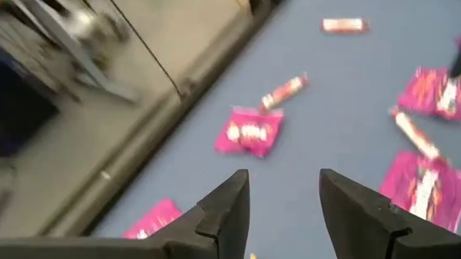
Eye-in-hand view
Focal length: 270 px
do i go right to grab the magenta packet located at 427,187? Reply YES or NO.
YES.
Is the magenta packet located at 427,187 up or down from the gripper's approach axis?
Move the gripper down.
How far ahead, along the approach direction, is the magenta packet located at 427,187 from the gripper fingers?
The magenta packet located at 427,187 is 13.8 cm ahead.
